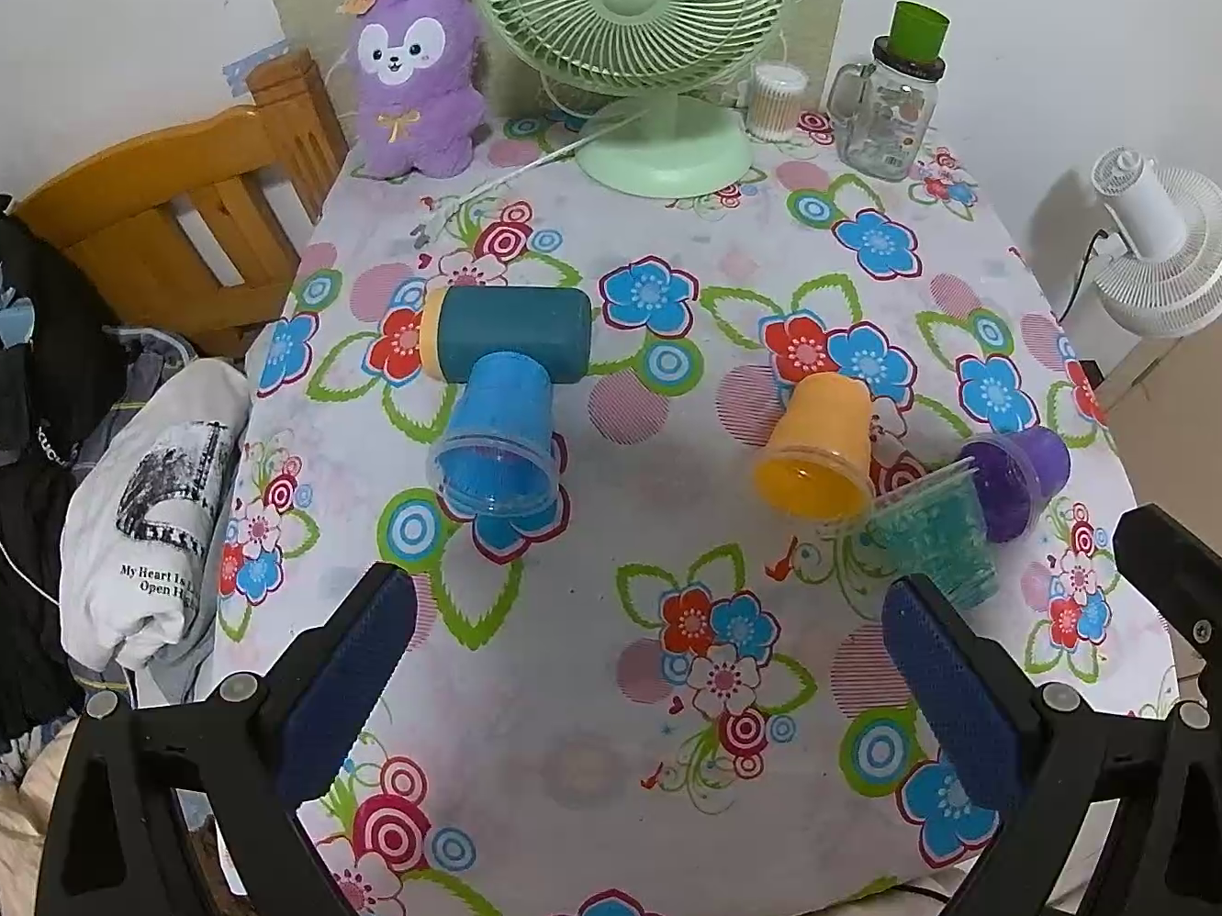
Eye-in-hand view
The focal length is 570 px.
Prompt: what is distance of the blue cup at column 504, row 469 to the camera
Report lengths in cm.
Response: 34.1 centimetres

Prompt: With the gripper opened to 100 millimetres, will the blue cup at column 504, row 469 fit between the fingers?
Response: Yes

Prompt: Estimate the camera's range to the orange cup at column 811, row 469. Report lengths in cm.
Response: 31.4 centimetres

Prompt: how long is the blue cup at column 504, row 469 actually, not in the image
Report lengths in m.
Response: 0.101 metres

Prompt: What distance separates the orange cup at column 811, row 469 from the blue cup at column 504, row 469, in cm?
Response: 18.5 centimetres

